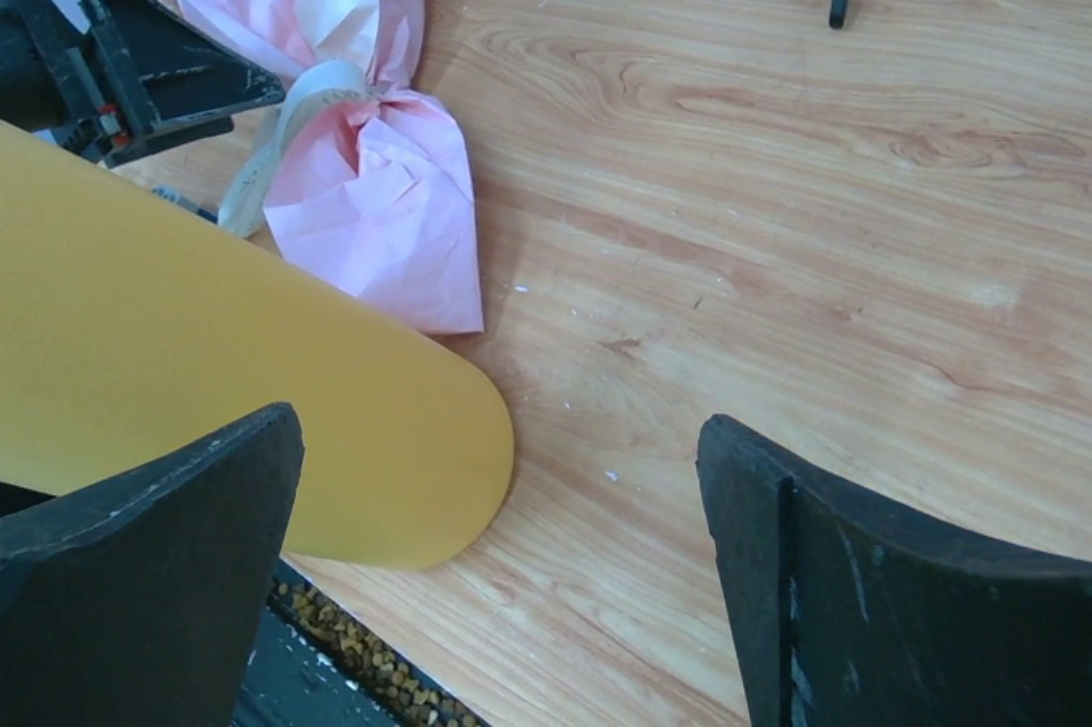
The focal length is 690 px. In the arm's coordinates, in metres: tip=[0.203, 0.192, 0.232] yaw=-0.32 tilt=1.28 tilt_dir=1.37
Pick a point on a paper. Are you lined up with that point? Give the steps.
Paper: at (353, 179)
Where the gripper would land if lowered straight down: (673, 527)
Offset right in the picture: about -0.174 m
Offset up in the picture: about 0.212 m
Picture right, in the arm's axes = (cos(yaw), sin(yaw)) = (cos(-0.32), sin(-0.32)) = (0.949, -0.315)
Picture up, in the arm's axes = (-sin(yaw), cos(yaw)) = (0.315, 0.949)
Move = offset right * picture right + offset up * picture up = -0.174 * (0.949, -0.315) + 0.212 * (0.315, 0.949) = (-0.098, 0.256) m
New position = tip + move = (0.203, 0.192) + (-0.098, 0.256) = (0.105, 0.448) m
Distance to move = sqrt((-0.098)^2 + 0.256^2) = 0.274 m
Lined up (within 0.02 m)? 0.274 >= 0.02, so no
